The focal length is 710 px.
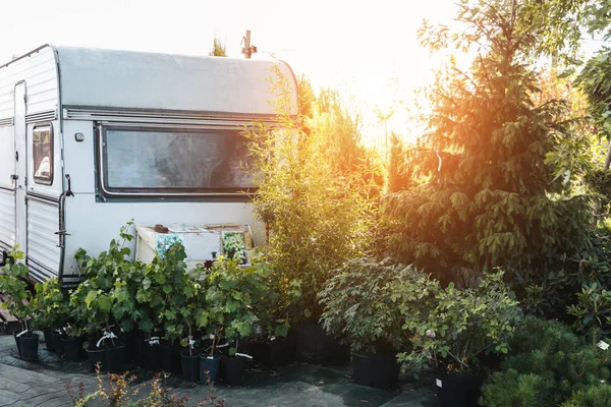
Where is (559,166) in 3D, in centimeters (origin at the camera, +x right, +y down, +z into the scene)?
(234, -34, 653)

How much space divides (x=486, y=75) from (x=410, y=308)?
2.74m

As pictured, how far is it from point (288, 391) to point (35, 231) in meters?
4.11

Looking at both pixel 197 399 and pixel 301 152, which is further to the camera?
pixel 301 152

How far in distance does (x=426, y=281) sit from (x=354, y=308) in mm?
634

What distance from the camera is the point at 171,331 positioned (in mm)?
6191

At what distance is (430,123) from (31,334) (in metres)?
4.59

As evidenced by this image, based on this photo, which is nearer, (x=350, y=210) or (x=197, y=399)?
(x=197, y=399)

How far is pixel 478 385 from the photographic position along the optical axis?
5.30 meters

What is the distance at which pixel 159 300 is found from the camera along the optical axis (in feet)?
20.9

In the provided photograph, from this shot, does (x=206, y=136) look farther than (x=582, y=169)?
Yes

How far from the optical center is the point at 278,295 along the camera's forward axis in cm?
672

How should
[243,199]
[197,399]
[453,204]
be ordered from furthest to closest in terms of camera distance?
1. [243,199]
2. [453,204]
3. [197,399]

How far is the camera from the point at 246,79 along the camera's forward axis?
319 inches

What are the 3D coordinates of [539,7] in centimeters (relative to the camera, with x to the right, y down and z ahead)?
(250, -210, 759)

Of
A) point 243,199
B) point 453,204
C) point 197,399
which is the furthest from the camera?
point 243,199

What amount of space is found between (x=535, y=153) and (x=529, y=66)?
1.05m

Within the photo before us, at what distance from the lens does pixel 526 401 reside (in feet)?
15.3

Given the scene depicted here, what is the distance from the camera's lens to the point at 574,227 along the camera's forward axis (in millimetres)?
6742

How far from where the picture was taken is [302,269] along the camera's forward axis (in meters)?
7.03

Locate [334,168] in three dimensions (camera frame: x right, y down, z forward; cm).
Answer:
(37, -45, 907)

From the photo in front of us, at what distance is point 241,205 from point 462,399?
3723mm

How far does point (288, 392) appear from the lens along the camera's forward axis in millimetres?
5980
